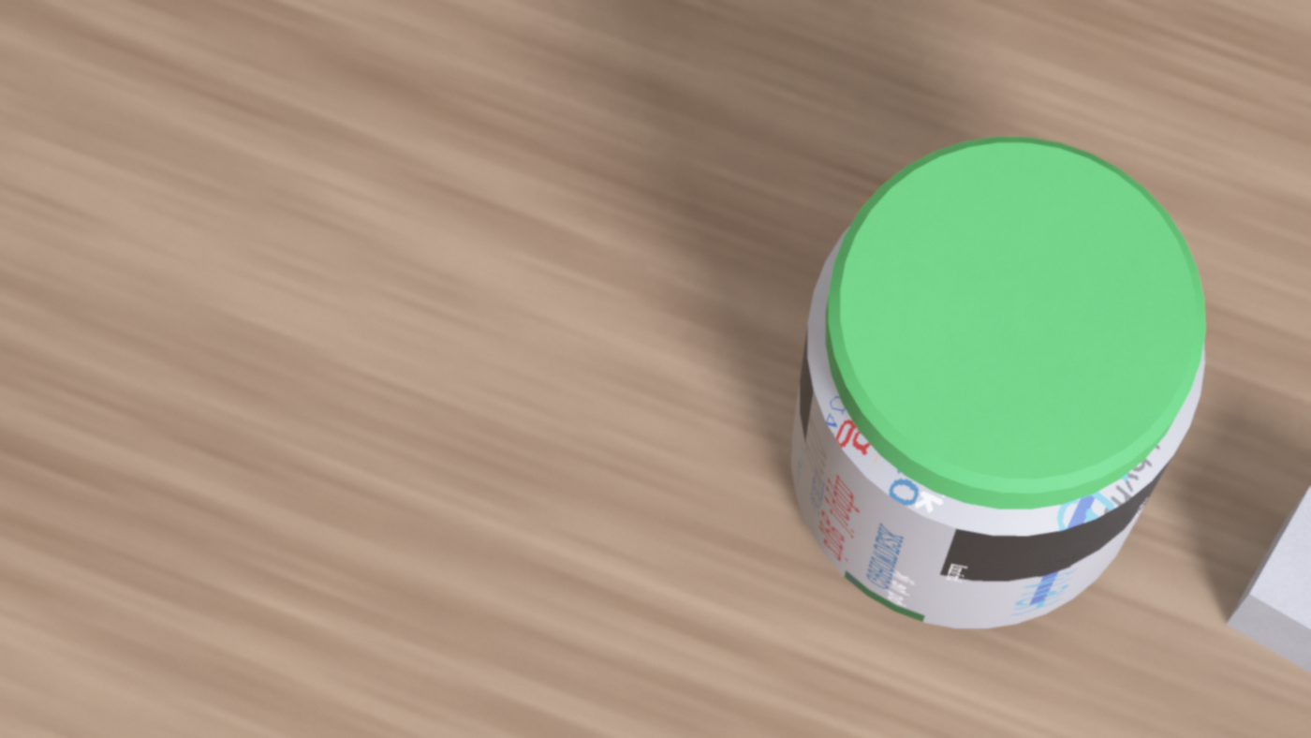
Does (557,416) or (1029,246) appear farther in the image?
(557,416)

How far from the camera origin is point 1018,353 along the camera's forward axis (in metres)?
0.536

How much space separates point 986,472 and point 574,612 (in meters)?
0.125

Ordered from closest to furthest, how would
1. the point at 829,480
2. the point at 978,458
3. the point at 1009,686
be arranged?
the point at 978,458 → the point at 829,480 → the point at 1009,686

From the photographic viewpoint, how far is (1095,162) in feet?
1.794

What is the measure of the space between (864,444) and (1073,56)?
150 millimetres

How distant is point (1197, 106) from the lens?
2.159ft

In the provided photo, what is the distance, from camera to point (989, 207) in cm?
54.4

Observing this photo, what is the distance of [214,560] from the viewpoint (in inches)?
24.71

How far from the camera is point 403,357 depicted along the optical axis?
0.641 metres

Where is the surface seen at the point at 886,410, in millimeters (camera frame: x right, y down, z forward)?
(40, 7, 532)

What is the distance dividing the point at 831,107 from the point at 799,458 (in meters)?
0.092

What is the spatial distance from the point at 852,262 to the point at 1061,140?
0.426 ft

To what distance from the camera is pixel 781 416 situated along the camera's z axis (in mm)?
637

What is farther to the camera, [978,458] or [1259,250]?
[1259,250]

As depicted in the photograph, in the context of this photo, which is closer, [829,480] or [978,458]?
[978,458]

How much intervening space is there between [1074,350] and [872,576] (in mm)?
86

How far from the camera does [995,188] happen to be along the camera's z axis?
54.5 cm

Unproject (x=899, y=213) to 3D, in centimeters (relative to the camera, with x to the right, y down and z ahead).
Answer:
(4.4, -2.8, 54.4)

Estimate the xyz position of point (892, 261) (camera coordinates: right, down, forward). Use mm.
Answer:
(42, -19, 541)

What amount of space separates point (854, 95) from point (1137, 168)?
0.206 feet

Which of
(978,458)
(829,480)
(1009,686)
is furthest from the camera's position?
(1009,686)

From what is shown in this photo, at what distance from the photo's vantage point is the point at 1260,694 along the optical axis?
24.34 inches
